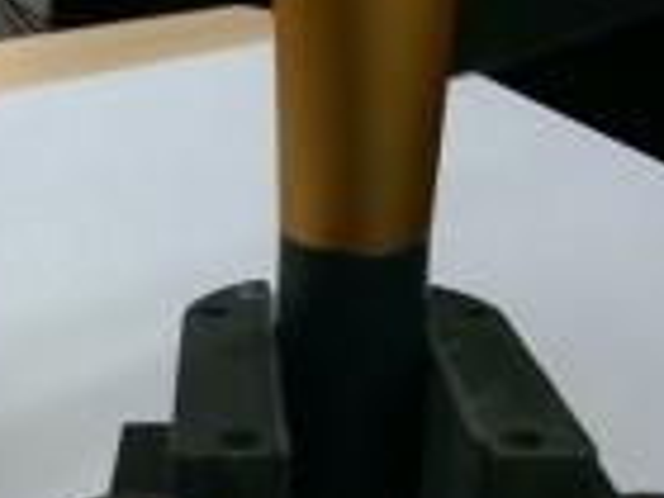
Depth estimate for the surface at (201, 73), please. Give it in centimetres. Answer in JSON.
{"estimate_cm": 54.6}
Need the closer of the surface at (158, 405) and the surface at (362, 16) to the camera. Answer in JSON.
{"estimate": "surface at (362, 16)"}
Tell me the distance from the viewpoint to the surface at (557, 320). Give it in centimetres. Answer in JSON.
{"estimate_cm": 41.0}
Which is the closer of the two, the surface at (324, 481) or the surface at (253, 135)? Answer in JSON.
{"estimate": "surface at (324, 481)"}
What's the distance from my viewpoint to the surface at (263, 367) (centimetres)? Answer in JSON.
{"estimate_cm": 9.0}
